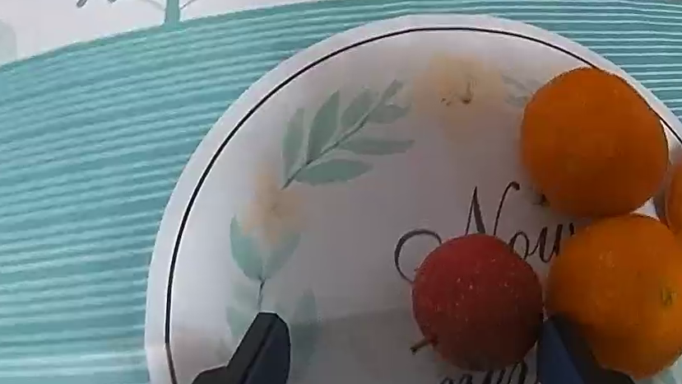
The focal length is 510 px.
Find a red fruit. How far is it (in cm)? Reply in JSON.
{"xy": [476, 301], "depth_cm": 11.3}
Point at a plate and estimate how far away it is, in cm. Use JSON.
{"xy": [213, 231], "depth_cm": 13.9}
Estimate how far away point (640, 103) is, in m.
0.132
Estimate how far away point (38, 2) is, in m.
0.160
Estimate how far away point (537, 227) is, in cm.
15.3
